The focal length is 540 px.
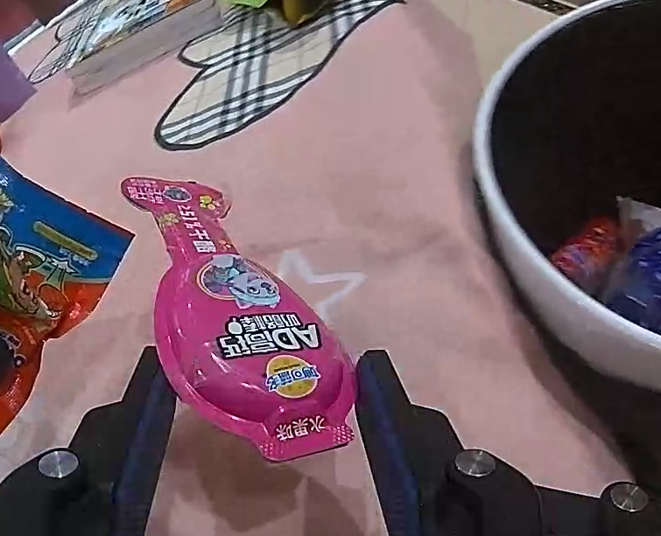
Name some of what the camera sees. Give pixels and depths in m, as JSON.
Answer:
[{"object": "bin", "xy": [539, 288], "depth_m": 0.151}, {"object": "pink pouch", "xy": [240, 314], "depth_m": 0.117}]

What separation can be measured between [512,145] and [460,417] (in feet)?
0.37

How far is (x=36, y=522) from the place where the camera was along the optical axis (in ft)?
0.20

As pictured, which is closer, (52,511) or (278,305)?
(52,511)

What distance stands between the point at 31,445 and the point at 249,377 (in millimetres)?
169

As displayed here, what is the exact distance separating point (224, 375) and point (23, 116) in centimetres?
53.2

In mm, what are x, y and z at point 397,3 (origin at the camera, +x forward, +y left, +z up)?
(337, -50, 179)

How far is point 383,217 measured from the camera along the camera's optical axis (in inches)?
8.50

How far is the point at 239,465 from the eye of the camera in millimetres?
174

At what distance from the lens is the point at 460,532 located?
73 millimetres

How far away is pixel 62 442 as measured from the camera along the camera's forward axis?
20.5 centimetres

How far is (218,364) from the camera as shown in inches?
4.18

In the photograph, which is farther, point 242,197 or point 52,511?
point 242,197

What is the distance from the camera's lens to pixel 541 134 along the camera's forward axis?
0.23m

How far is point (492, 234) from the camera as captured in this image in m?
0.19

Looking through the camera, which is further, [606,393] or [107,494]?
[606,393]

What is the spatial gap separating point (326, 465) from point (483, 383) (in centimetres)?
5.5

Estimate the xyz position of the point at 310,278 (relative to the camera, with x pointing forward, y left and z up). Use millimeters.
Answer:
(215, 8, -4)
